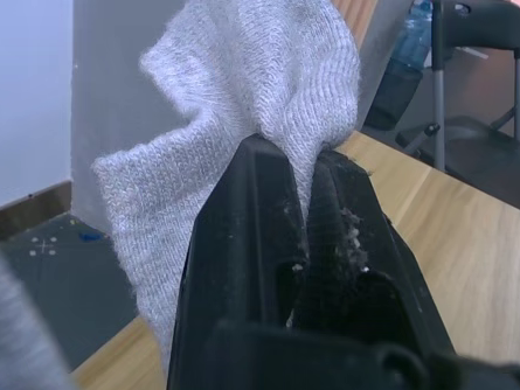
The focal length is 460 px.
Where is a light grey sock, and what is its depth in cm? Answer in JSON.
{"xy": [257, 57], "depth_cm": 10.3}
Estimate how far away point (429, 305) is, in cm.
6.3
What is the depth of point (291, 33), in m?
0.105
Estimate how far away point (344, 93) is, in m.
0.095
